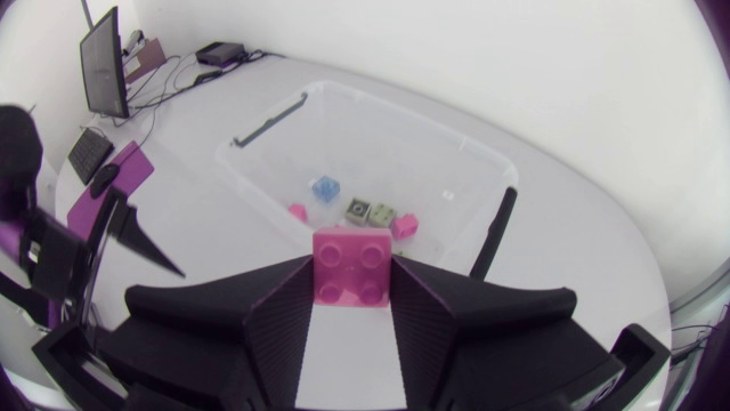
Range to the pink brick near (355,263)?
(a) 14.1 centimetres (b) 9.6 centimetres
b

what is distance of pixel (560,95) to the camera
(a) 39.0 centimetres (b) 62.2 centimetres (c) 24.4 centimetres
a

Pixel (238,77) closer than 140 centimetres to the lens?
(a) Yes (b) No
a

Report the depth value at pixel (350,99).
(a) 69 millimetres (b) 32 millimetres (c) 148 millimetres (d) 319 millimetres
d

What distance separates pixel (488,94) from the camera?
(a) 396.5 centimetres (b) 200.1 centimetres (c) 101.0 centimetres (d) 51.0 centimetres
d

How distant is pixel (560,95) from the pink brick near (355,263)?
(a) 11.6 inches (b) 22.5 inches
b

